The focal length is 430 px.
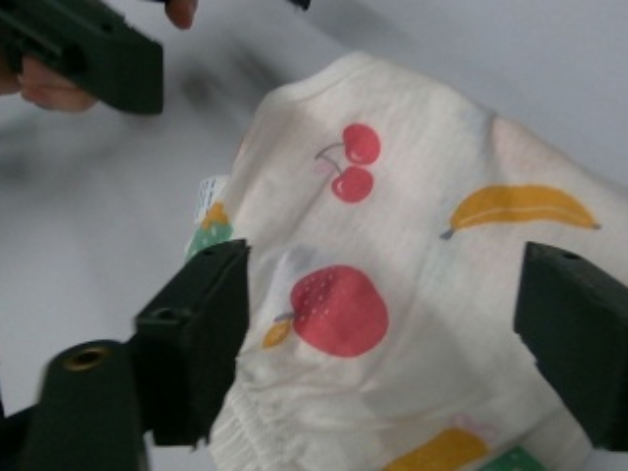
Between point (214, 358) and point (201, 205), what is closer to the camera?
point (214, 358)

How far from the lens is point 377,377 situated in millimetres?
132

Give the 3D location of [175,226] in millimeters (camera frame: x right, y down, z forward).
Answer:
(-66, -4, 210)

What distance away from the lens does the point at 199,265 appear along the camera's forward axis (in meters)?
0.09

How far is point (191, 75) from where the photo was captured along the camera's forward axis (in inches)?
9.95

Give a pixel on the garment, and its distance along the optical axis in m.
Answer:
(436, 265), 0.141 m

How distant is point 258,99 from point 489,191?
13.2 centimetres

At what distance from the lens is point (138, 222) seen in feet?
0.73

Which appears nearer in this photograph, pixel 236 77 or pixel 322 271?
pixel 322 271

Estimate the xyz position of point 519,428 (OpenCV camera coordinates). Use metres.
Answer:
(0.060, 0.057, 0.120)

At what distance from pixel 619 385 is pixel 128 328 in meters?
0.19

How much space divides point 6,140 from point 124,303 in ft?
0.62

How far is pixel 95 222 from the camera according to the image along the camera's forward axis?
0.23 m

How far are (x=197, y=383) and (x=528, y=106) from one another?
0.16 m

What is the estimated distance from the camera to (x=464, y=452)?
0.12 metres

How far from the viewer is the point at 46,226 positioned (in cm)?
24.9

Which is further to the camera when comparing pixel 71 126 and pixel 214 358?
pixel 71 126

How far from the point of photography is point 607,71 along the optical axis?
0.513ft
